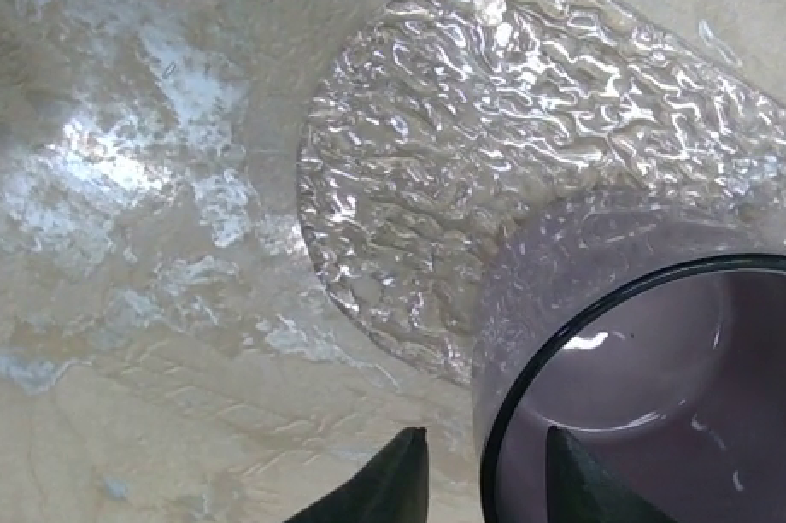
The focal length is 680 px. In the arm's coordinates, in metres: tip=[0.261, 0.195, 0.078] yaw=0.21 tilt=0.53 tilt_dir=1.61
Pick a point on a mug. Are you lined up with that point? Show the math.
Mug: at (720, 359)
Where the gripper would land: (485, 441)
Offset right in the picture ≈ 0.077 m
Offset up in the picture ≈ -0.003 m
Picture right, in the arm's axes = (cos(yaw), sin(yaw)) = (cos(0.21), sin(0.21)) = (0.978, 0.208)
Picture up, in the arm's axes = (-sin(yaw), cos(yaw)) = (-0.208, 0.978)
Move = offset right × picture right + offset up × picture up = 0.077 × (0.978, 0.208) + (-0.003) × (-0.208, 0.978) = (0.076, 0.013) m
New position = tip + move = (0.261, 0.195) + (0.076, 0.013) = (0.337, 0.208) m
Length of the move = √(0.076² + 0.013²) = 0.077 m
Lined up (within 0.02 m)? 0.077 ≥ 0.02, so no
